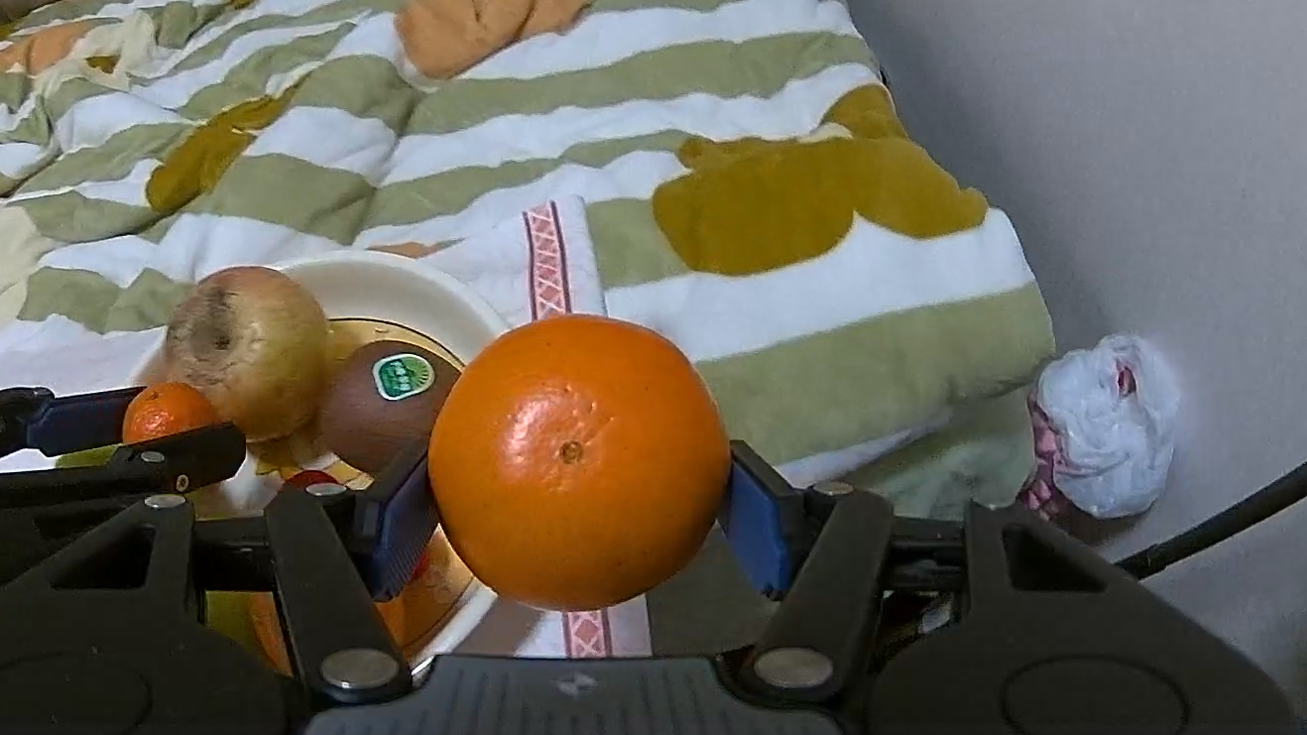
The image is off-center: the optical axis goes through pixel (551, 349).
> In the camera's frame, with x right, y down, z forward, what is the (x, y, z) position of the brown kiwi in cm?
(-6.6, 3.9, 26.1)
